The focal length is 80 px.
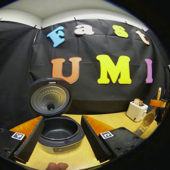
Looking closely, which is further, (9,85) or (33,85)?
(9,85)

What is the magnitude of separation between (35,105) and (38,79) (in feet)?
0.459

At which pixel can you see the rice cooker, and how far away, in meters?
[60,134], 0.315 meters

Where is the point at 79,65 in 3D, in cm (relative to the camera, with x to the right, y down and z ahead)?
(-4.2, -20.3, 66.9)

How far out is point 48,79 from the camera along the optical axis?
249mm

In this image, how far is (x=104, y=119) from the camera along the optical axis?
0.593 metres

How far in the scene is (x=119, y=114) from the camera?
0.649 metres

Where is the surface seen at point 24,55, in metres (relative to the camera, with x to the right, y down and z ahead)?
(-0.657, -0.408, 0.583)

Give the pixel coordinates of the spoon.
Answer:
[148,119]

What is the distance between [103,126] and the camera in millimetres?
102

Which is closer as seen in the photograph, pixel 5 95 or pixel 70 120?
pixel 70 120

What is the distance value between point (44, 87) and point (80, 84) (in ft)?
1.372

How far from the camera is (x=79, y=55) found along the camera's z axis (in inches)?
26.38

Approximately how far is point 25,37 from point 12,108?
101.5cm

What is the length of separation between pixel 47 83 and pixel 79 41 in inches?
26.03

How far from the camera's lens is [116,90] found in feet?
2.059

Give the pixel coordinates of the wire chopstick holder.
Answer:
(140,130)

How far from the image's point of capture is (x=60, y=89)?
0.308 meters

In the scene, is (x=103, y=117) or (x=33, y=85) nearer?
(x=33, y=85)

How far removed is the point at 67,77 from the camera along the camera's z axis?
67.4 centimetres
